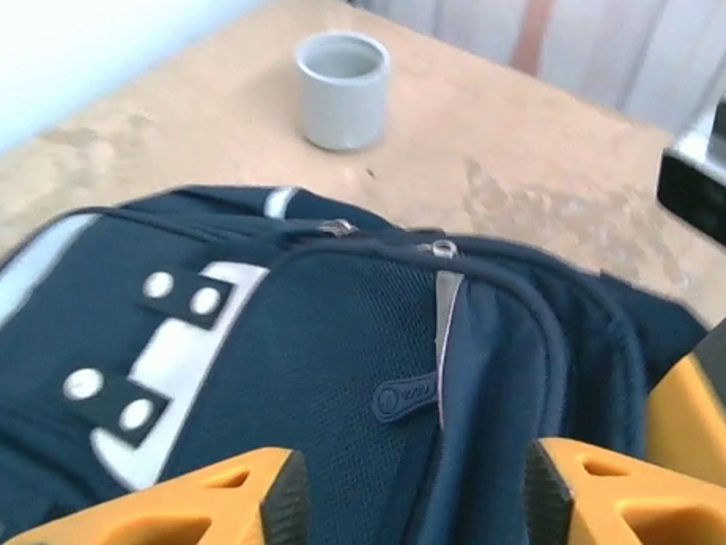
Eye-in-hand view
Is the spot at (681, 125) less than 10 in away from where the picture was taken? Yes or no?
no

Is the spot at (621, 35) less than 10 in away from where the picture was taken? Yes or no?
no

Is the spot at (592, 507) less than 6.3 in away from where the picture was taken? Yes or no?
yes

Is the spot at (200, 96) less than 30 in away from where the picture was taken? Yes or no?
yes

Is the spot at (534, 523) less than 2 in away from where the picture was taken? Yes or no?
no

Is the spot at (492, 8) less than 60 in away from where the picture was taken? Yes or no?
yes

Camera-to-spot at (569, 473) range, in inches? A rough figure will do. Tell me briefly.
Somewhere near 3 in.

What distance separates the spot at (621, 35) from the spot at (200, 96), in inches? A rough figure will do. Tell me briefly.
Roughly 17 in in a straight line.

